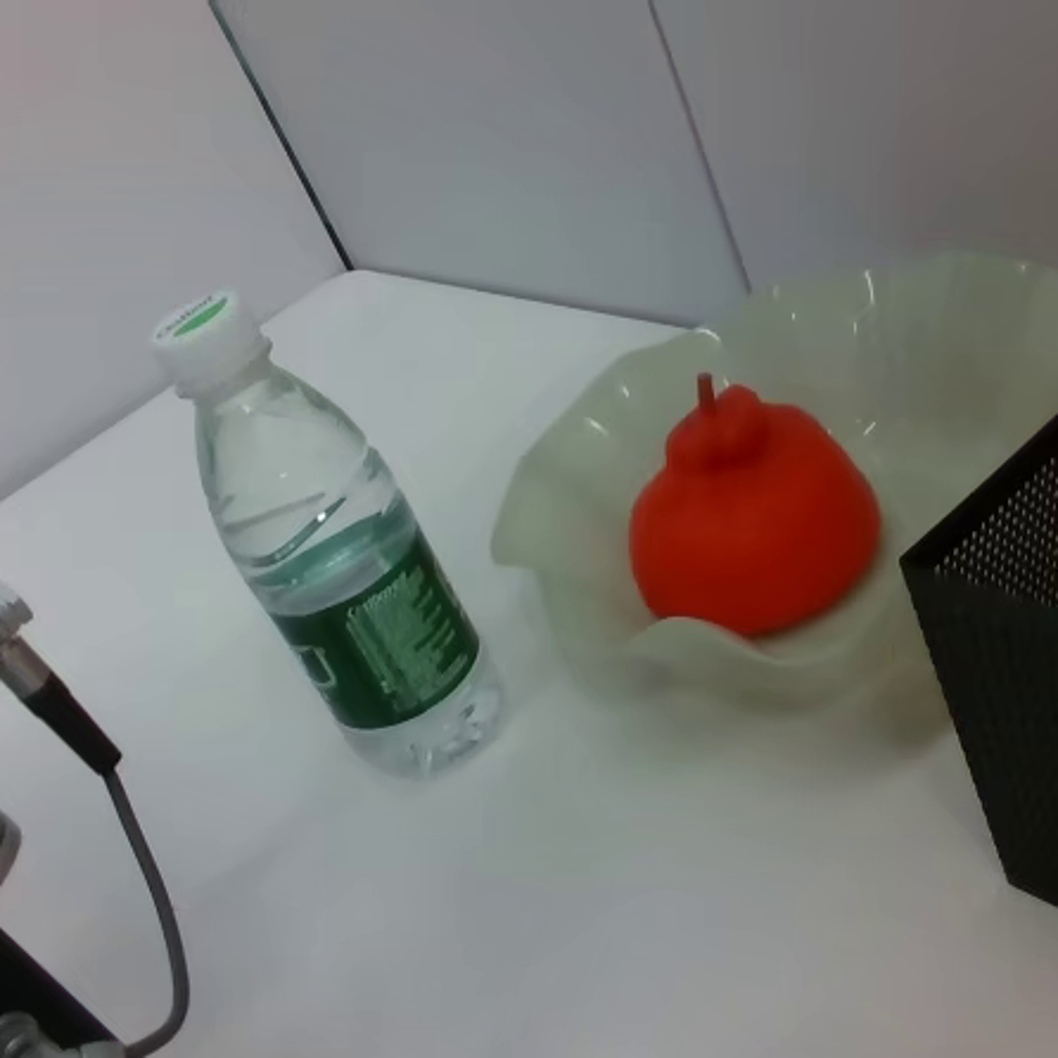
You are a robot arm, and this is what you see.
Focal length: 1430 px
Checking the bottle @ (311, 511) against the fruit plate, the farther from the camera turns out to be the fruit plate.
The bottle @ (311, 511) has a width of 6 centimetres.
Measured point to point, the fruit plate @ (933, 366) and the bottle @ (311, 511) are 24 centimetres apart.
